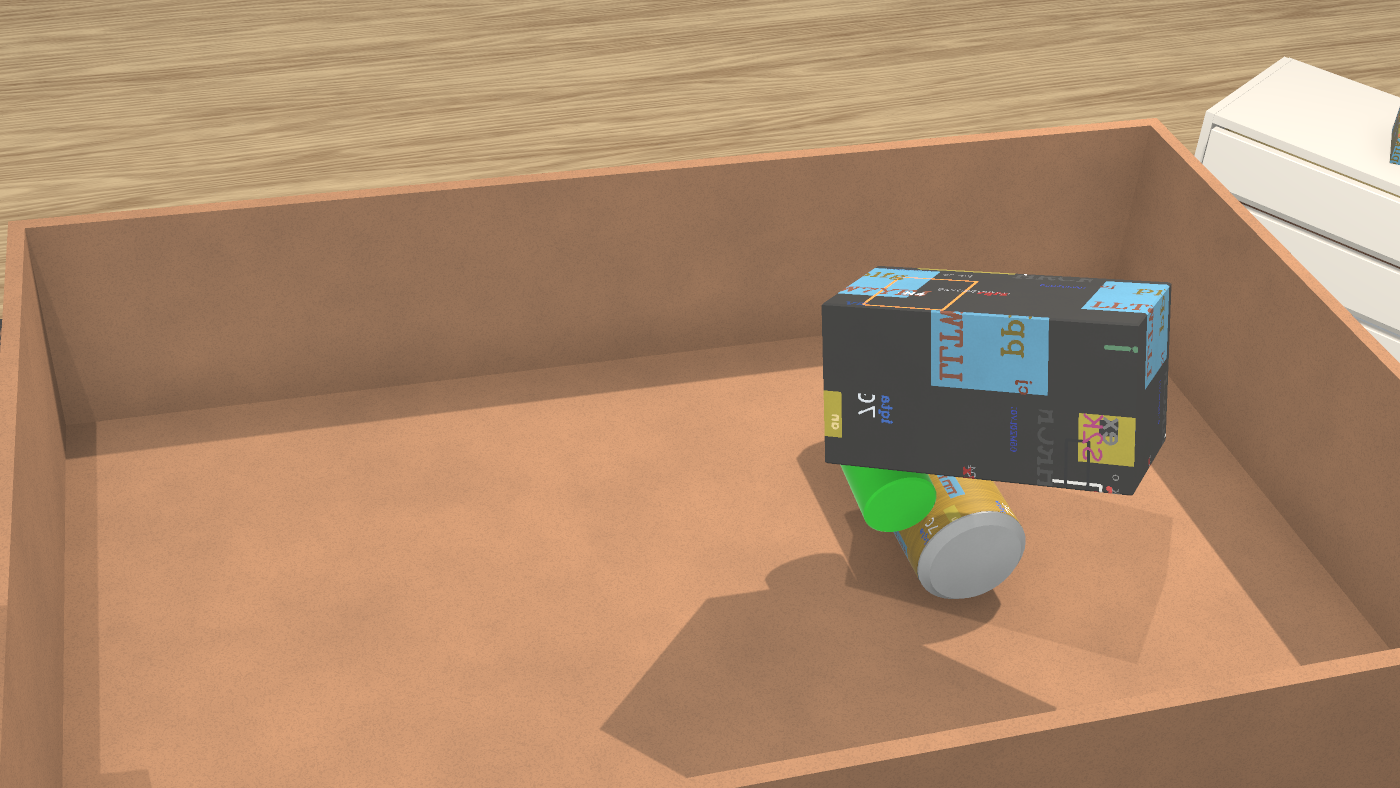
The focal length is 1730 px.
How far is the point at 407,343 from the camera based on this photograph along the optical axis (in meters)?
0.904

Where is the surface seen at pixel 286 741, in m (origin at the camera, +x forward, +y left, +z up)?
(0.722, 0.172, -0.145)

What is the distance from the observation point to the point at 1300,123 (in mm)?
2151

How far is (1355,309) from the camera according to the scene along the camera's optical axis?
83.94 inches

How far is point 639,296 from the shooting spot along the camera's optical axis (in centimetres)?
92.7

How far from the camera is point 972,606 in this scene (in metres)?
0.810

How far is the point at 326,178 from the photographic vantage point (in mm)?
2775

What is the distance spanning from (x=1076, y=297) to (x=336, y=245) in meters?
0.367

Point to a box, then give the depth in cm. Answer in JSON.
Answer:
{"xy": [998, 376], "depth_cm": 69.6}

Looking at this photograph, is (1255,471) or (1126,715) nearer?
(1126,715)

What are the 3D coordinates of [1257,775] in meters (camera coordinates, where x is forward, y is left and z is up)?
(0.648, -0.209, -0.143)

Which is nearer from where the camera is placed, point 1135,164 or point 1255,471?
point 1255,471

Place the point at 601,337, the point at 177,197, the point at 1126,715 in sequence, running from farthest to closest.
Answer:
the point at 177,197, the point at 601,337, the point at 1126,715

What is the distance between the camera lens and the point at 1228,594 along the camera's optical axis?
826 millimetres

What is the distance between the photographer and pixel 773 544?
83.6 cm

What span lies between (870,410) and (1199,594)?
21.4 centimetres

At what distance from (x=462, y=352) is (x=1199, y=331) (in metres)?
0.394

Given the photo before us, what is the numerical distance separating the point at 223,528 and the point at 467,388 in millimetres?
157
